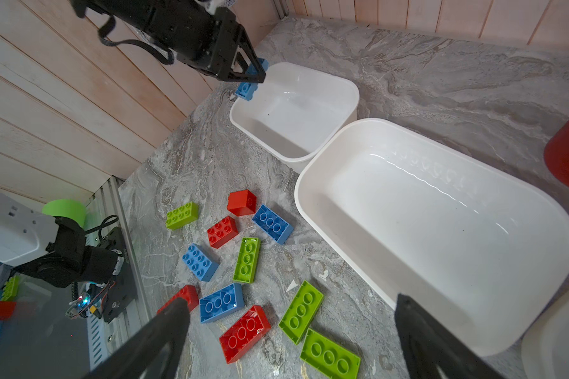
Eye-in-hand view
Q: What planar nudge makes the fingers point straight at the long red lego located at [253, 326]?
A) 6 cm to the right and 20 cm up
B) 6 cm to the left and 20 cm up
C) 6 cm to the left and 20 cm down
D) 6 cm to the right and 20 cm down
A: C) 6 cm to the left and 20 cm down
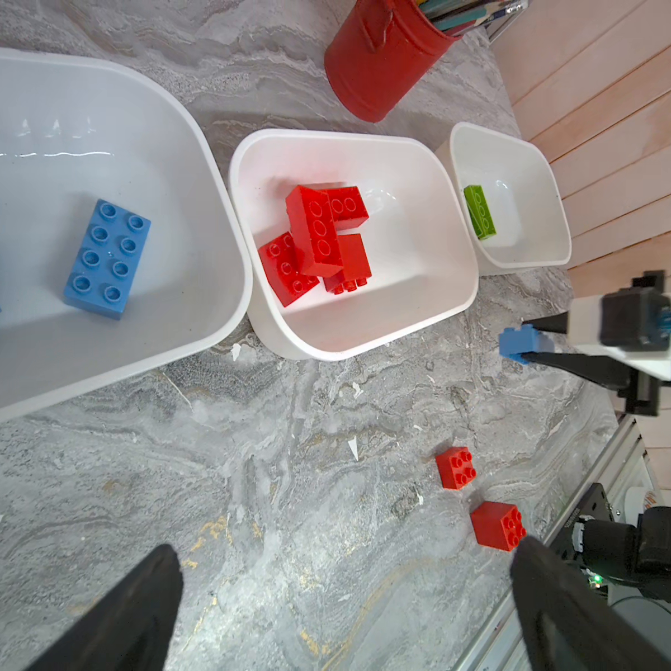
Q: What planar nudge makes the fingers point straight at the blue brick located at [116, 236]?
A) 15 cm to the left and 4 cm up
B) 15 cm to the left and 4 cm down
C) 15 cm to the right and 4 cm up
D) 15 cm to the right and 4 cm down
A: A) 15 cm to the left and 4 cm up
